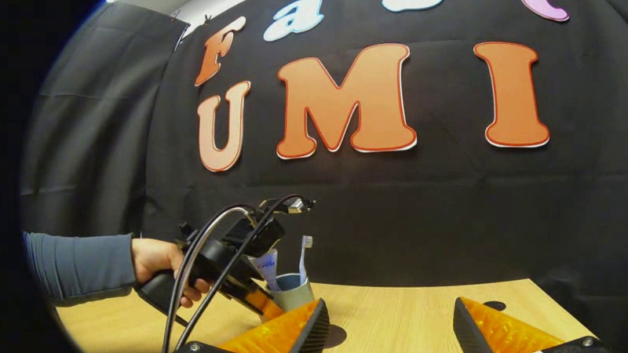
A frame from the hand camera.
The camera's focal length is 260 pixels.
(1) hey which is further back, the spot at 303,159 or the spot at 252,52
Solution: spot at 252,52
(2) Say the depth of the spot at 358,327. (Unit: millimetres) Leave out the unit.
Solution: 368
(3) which of the spot at 177,191 and the spot at 331,129 does the camera see from farther away
Solution: spot at 177,191
